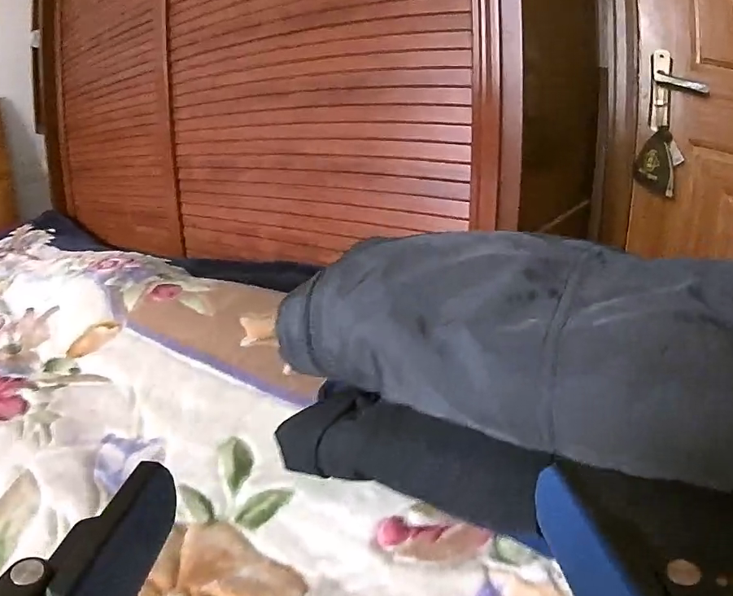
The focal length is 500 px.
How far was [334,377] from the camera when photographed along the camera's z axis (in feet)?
1.242

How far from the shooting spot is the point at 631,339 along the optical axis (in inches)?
9.77

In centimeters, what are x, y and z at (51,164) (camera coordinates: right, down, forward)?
(-96.0, -43.2, 129.3)

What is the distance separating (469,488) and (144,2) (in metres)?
1.080

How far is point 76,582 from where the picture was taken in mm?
62

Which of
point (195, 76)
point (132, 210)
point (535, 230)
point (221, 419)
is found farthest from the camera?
point (132, 210)

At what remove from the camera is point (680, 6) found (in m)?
0.721

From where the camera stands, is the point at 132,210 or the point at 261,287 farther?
the point at 132,210

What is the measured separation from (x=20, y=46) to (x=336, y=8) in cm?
151.8

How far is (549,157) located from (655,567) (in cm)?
65.2

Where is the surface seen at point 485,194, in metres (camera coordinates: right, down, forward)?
(0.145, -0.128, 0.596)

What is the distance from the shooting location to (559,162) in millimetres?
689

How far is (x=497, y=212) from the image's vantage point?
1.953 feet

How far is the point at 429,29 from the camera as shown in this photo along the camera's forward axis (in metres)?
0.561

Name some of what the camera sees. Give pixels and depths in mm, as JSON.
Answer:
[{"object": "floral blanket", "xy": [2, 407], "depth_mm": 466}, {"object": "louvred wardrobe", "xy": [319, 35], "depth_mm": 652}, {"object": "dark grey-blue garment", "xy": [569, 352], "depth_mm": 266}]

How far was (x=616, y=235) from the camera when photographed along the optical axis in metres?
0.960

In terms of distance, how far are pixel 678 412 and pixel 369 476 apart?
0.206 meters

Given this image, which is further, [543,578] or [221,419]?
[221,419]
